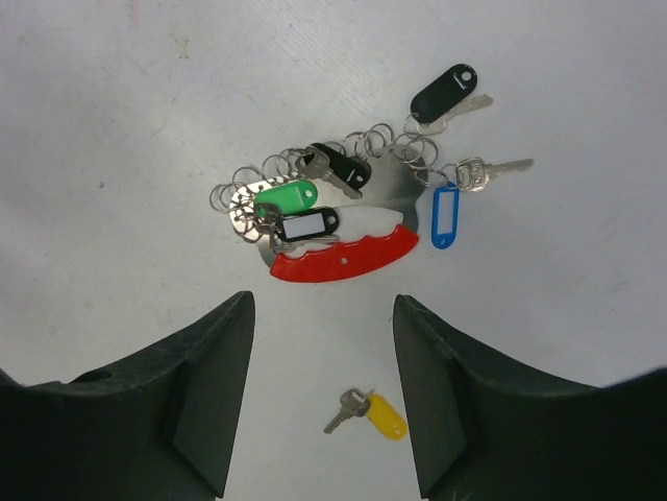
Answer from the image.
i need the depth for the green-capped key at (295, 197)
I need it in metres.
0.303 m.

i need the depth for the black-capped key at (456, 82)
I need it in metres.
0.274 m.

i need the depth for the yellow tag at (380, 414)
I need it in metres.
0.348 m.

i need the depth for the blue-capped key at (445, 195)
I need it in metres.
0.296 m.

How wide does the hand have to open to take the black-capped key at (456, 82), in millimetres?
22 mm.

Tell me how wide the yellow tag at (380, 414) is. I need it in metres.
0.023 m.

